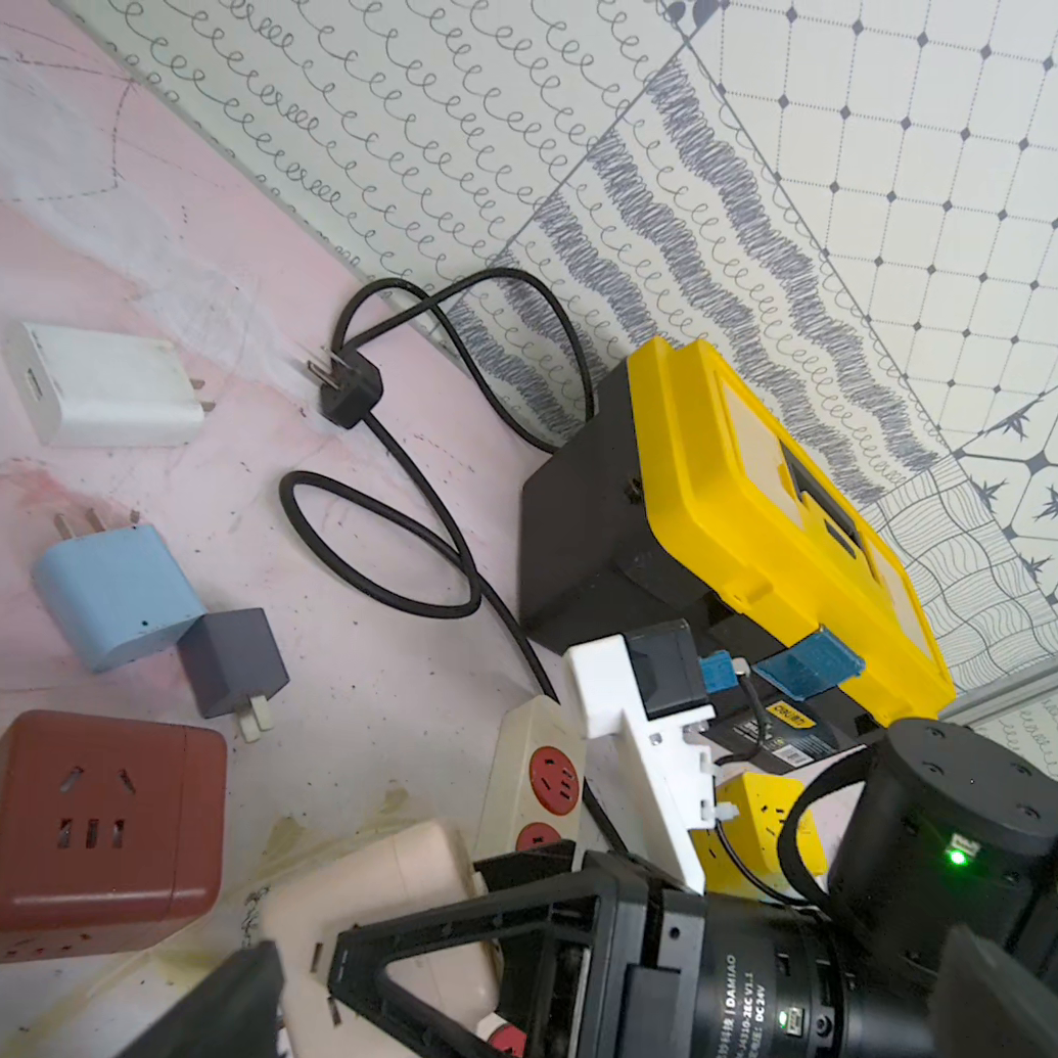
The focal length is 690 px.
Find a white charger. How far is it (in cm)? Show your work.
Position in the image: (102, 381)
Edge pixels: (95, 447), (108, 332)
Span in pixels = √((108 − 95)² + (447 − 332)²) = 116 px
Real span ≈ 4.9 cm
Distance = focal length × real span ÷ span in pixels = 690 × 4.9 ÷ 116 = 29.1 cm
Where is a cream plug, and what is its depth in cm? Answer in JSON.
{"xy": [407, 876], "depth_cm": 21.9}
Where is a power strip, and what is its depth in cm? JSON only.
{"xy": [548, 781], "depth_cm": 38.0}
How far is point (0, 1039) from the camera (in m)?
0.203
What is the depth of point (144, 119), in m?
0.416
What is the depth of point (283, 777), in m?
0.304
